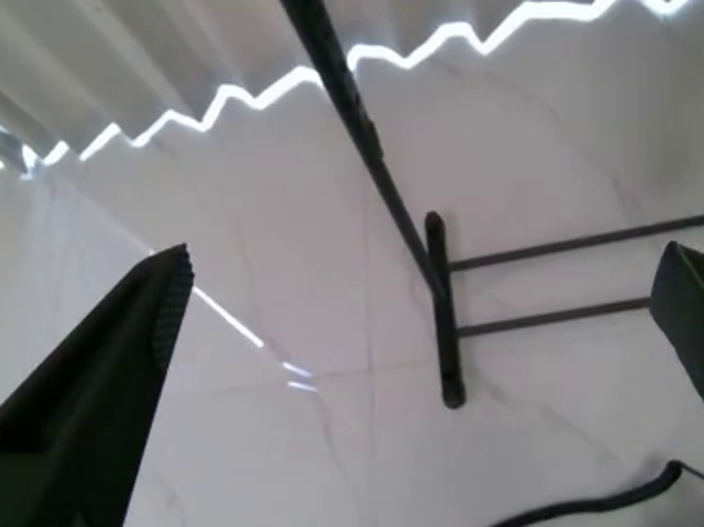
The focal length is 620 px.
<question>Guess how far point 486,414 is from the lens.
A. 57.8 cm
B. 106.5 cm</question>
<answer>B</answer>
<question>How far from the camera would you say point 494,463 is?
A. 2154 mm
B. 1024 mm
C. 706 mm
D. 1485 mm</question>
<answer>B</answer>
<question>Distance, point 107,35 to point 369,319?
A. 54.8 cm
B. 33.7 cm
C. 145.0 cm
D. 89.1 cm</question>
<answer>D</answer>
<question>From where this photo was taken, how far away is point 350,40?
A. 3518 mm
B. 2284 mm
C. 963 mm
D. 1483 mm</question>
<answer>D</answer>
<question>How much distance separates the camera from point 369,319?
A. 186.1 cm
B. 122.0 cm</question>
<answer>B</answer>
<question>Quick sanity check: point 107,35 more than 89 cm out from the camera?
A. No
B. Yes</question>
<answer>B</answer>
